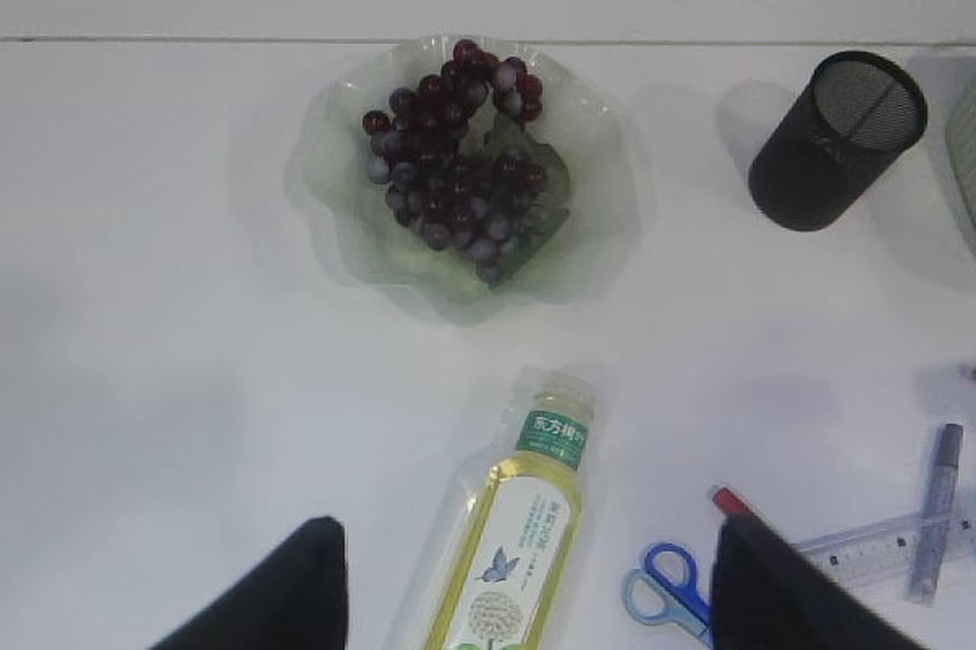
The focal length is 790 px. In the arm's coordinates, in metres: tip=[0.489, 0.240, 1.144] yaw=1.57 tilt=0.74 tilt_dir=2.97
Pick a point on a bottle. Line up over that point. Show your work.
Bottle: pixel (486, 631)
Spot straight below the gripper: (428, 634)
Gap right in the picture ~ 0.030 m
Gap up in the picture ~ 0.002 m
Picture right, in the arm's axes = (cos(yaw), sin(yaw)) = (cos(1.57), sin(1.57)) = (0.001, 1.000)
Picture up, in the arm's axes = (-sin(yaw), cos(yaw)) = (-1.000, 0.001)
Move = gap right * picture right + gap up * picture up = 0.030 * (0.001, 1.000) + 0.002 * (-1.000, 0.001) = (-0.002, 0.030) m
Target = tip + move = (0.489, 0.240) + (-0.002, 0.030) = (0.487, 0.270) m
Distance to move = sqrt((-0.002)**2 + 0.030**2) = 0.030 m
Lined up before moving (within 0.02 m)? 0.030 >= 0.02, so no
